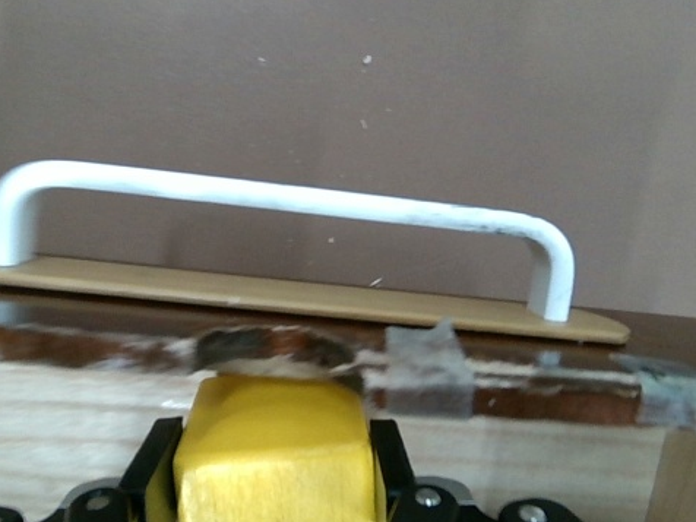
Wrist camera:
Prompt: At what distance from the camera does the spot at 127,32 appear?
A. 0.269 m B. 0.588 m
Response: A

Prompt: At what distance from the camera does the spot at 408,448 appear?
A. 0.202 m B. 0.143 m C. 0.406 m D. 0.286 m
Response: A

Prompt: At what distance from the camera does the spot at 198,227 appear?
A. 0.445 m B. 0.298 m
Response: B

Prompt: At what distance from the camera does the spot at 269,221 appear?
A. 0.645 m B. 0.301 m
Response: B

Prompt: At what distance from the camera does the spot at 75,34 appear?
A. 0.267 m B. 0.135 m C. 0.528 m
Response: A

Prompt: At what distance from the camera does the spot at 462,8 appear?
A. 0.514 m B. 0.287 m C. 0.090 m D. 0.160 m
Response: B

